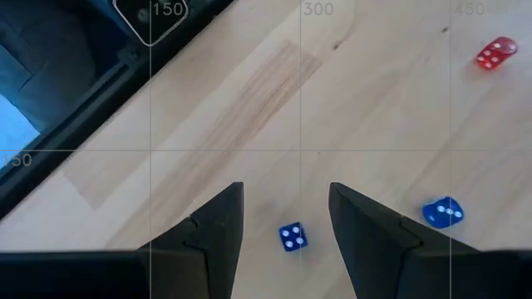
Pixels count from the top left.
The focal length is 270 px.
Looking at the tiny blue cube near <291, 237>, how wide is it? Looks like 1.4 centimetres.
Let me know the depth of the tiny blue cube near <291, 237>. That's 14.8 centimetres.
